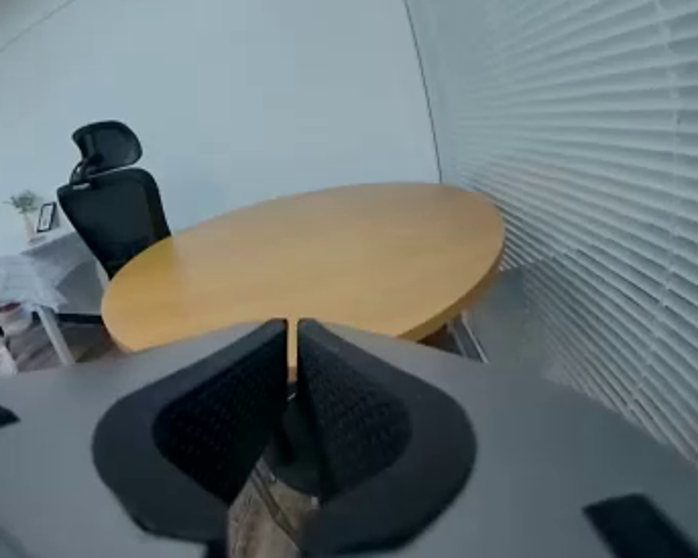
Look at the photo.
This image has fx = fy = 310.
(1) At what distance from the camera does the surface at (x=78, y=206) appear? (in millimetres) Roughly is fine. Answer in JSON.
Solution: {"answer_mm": 804}
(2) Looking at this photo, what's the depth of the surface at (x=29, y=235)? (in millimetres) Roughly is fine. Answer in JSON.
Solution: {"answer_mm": 1357}
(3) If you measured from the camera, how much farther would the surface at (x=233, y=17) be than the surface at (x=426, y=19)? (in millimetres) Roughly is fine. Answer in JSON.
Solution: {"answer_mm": 228}
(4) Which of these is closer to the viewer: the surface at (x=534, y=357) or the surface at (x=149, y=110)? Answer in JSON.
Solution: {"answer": "surface at (x=534, y=357)"}
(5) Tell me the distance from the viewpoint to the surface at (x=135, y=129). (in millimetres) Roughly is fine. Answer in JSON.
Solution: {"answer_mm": 1174}
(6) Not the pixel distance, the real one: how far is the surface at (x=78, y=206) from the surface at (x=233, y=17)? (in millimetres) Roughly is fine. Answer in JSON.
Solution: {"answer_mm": 1030}
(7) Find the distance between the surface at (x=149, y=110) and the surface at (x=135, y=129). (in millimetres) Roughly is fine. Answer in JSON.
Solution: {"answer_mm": 131}
